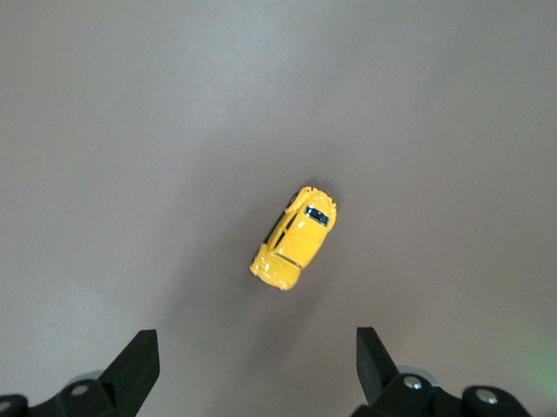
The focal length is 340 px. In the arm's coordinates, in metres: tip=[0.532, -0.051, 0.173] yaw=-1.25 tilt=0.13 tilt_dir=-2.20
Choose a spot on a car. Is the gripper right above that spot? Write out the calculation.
Car: at (296, 239)
Going straight down, the gripper lands at: (253, 228)
Gap right in the picture ≈ 0.039 m
Gap up in the picture ≈ -0.002 m
Picture right, in the arm's axes = (cos(yaw), sin(yaw)) = (cos(-1.25), sin(-1.25)) = (0.315, -0.949)
Picture up, in the arm's axes = (-sin(yaw), cos(yaw)) = (0.949, 0.315)
Move = gap right × picture right + gap up × picture up = 0.039 × (0.315, -0.949) + (-0.002) × (0.949, 0.315) = (0.010, -0.038) m
New position = tip + move = (0.532, -0.051) + (0.010, -0.038) = (0.542, -0.089) m
Length of the move = √(0.010² + (-0.038)²) = 0.039 m
Lined up (within 0.02 m)? 0.039 ≥ 0.02, so no
